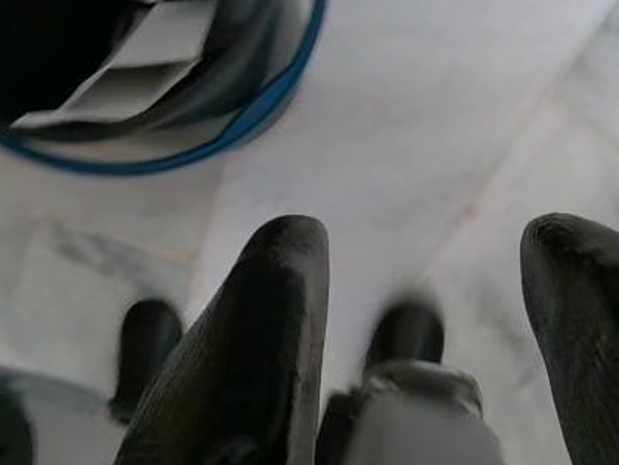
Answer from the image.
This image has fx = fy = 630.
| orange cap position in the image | No orange cap in view |
| lens-to-point at [297, 201] distance | 66.8 cm |
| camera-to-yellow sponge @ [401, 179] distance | Can't see any yellow sponge |
| farthest of the point at [298, 70] and the point at [511, 62] | The point at [511, 62] |
| the bin @ [295, 59] depth (from camera) | 46.4 cm |
